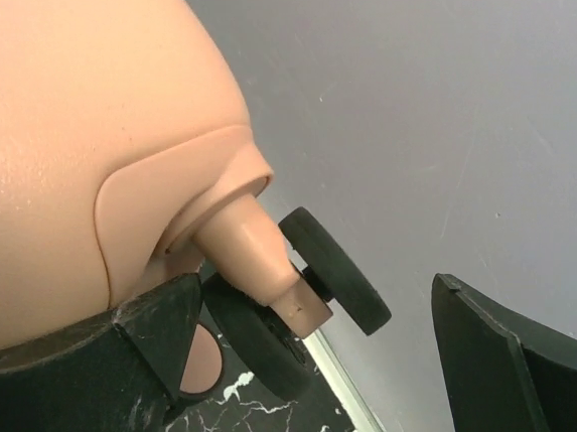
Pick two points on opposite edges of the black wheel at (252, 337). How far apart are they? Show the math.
Physical span ≈ 1.6 cm
Endpoints: (236, 352), (277, 317)
Span in pixels = √((277 − 236)² + (352 − 317)²) = 54 px
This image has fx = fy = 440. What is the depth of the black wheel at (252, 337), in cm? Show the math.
Depth = focal length × physical span / span in pixels = 440 × 1.6 / 54 = 13.0 cm
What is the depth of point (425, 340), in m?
0.344
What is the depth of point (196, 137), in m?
0.116
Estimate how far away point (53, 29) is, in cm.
9.6
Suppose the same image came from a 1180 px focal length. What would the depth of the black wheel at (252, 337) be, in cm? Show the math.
Depth = focal length × physical span / span in pixels = 1180 × 1.6 / 54 = 35.0 cm
